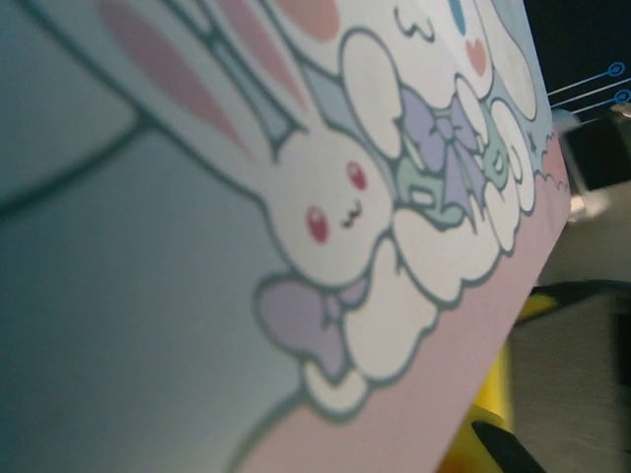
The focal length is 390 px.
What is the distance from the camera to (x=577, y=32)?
521 millimetres

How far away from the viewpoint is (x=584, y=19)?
515 millimetres

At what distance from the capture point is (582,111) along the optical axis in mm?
521

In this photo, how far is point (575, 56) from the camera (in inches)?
20.65
